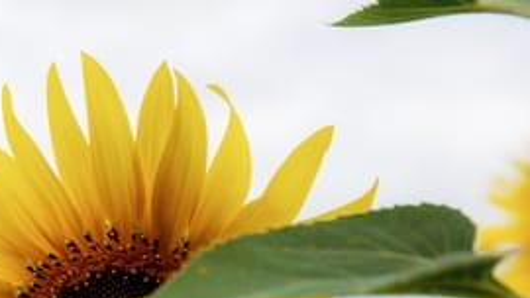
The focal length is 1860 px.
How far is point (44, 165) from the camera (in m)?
0.59
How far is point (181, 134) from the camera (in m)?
0.57
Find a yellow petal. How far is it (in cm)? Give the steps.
Position in the image: (112, 148)
Edges: (89, 55), (130, 230)
Size in pixels = √((130 - 89)² + (230 - 55)²) = 180 px
Actual size ≈ 5.6 cm
Distance = focal length × actual size / size in pixels = 1860 × 5.6 / 180 = 57.9 cm
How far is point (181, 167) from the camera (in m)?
0.57
